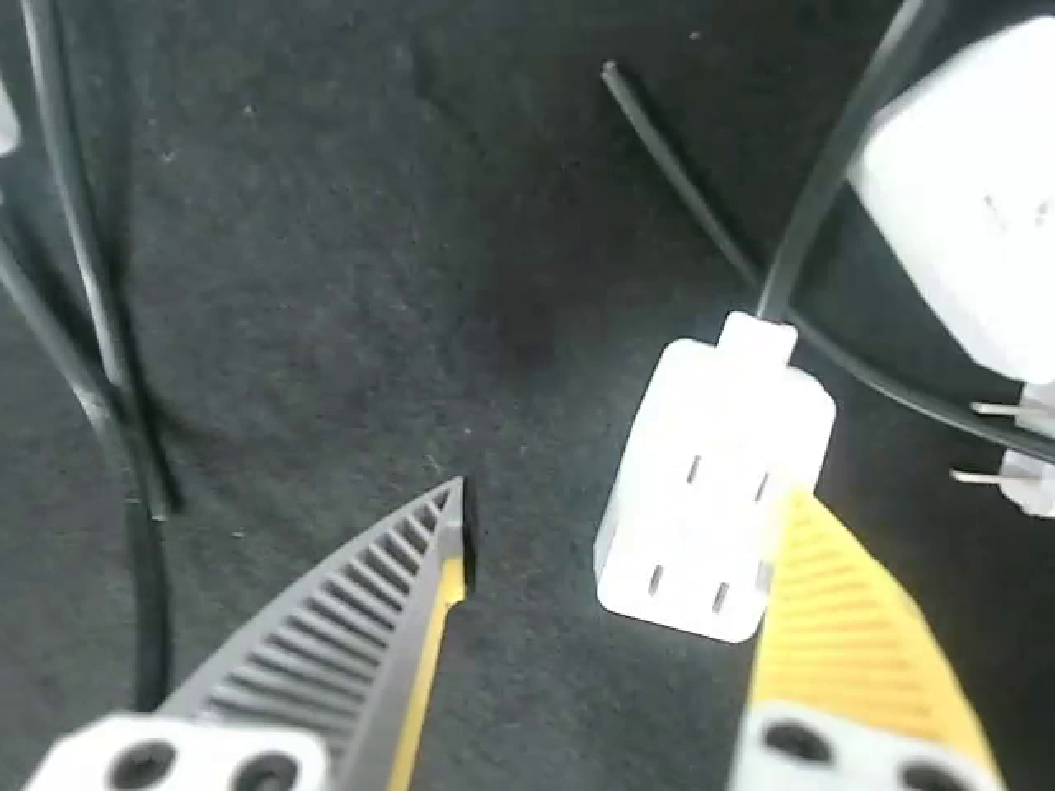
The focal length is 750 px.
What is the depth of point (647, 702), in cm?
16.2
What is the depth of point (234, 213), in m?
0.140
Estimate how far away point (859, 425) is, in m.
0.141
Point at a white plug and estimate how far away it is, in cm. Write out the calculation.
Location: (731, 429)
Edge pixels: (627, 445), (781, 494)
Span in the image = √((781 - 627)² + (494 - 445)²) = 162 px
Physical span ≈ 2.6 cm
Distance from the camera = focal length × physical span / span in the image = 750 × 2.6 / 162 = 12.0 cm
